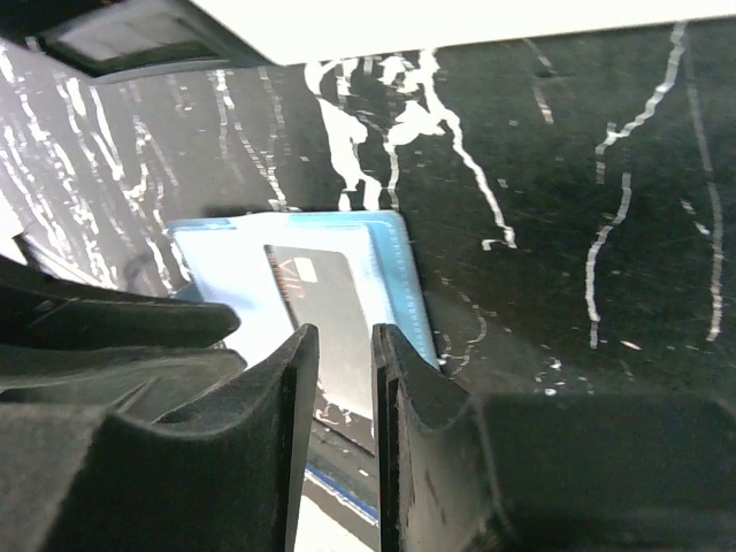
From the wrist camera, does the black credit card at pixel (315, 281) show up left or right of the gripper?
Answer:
Left
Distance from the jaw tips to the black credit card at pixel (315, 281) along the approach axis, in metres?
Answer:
0.04 metres
